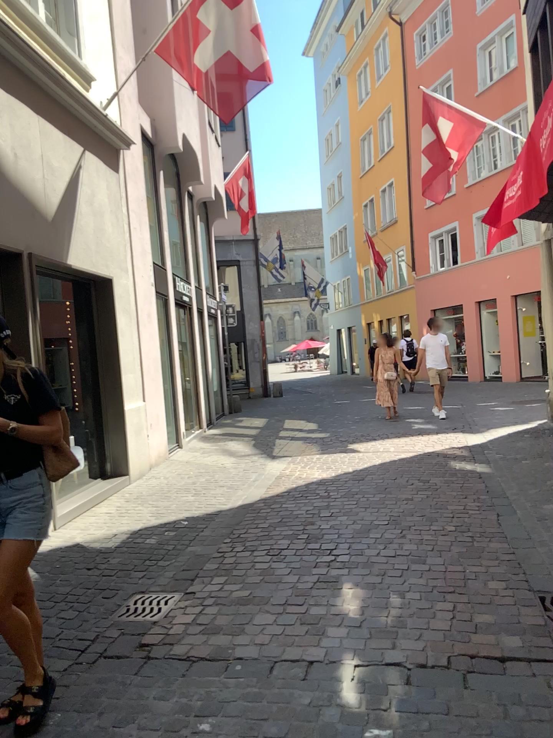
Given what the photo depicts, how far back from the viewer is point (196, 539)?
15.4 feet

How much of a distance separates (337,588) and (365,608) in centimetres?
32

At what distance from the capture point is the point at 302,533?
4.59 m

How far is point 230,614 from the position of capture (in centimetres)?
331

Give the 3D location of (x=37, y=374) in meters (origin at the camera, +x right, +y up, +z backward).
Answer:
(-1.01, -0.03, -2.58)

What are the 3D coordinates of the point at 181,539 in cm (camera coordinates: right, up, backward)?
(-74, -133, -472)

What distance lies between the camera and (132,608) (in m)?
3.49

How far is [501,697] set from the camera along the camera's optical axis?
2.37 metres

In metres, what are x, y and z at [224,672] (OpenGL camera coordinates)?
(-0.24, -1.35, -2.71)

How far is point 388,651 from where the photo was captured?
2764 millimetres

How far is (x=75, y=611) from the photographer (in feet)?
11.5

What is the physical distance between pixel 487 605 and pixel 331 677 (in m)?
1.10

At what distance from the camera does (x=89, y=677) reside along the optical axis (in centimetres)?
280

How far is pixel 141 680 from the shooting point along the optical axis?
8.91 feet
